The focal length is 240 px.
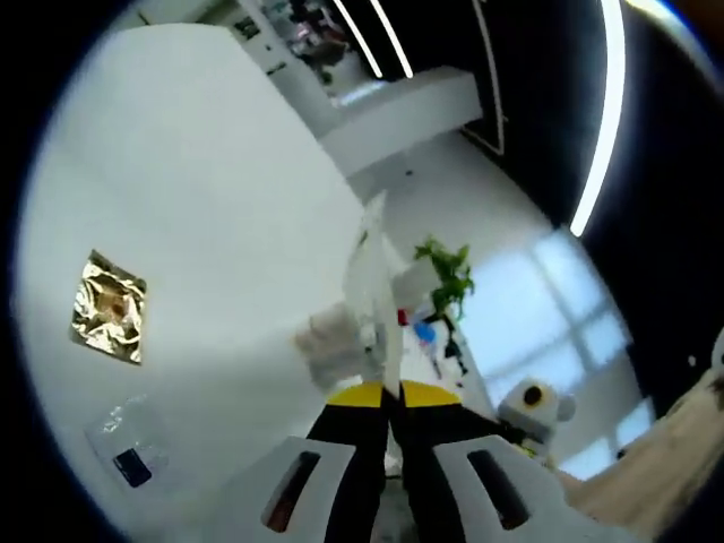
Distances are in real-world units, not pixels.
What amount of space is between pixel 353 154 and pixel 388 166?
0.809 meters

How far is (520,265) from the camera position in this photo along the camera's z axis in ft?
7.366

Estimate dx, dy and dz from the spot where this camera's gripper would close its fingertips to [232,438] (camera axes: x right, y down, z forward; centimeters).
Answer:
(-11.7, 7.5, 0.3)

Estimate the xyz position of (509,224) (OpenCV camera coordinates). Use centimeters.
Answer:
(143.3, -61.4, 244.2)

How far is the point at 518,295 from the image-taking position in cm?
215.0

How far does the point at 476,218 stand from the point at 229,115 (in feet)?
8.836

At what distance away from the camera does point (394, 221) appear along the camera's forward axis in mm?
2941

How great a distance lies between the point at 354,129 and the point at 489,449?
2910 millimetres

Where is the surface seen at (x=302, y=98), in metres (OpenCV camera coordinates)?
(-0.390, -0.852, 0.855)

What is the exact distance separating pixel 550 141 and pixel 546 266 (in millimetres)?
1520

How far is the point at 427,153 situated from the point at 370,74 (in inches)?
113.95

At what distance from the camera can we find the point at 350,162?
273.2 cm

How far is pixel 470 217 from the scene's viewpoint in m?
2.625

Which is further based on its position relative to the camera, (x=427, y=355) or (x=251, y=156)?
(x=427, y=355)

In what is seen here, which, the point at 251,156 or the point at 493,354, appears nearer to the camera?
the point at 251,156

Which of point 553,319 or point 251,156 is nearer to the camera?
point 251,156

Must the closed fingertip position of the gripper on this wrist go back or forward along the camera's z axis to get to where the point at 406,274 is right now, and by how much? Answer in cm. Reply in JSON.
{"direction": "forward", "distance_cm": 11.7}

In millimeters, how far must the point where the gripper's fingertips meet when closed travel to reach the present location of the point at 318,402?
180

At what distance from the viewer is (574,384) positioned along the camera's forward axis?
1612 mm

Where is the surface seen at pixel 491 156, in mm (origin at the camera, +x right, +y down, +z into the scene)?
(1518, -1725, 2853)

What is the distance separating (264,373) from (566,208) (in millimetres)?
3241

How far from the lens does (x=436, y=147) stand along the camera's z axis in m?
3.203

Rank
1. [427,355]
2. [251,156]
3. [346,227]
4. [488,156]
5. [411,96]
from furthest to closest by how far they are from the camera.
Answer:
[488,156] → [411,96] → [427,355] → [346,227] → [251,156]

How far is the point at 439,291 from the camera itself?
3.410ft

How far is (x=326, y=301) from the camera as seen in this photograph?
40.3 centimetres

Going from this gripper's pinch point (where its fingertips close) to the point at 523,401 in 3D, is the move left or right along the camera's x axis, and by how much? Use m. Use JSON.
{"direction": "right", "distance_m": 0.155}

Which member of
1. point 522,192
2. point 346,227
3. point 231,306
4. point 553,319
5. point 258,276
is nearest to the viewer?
point 231,306
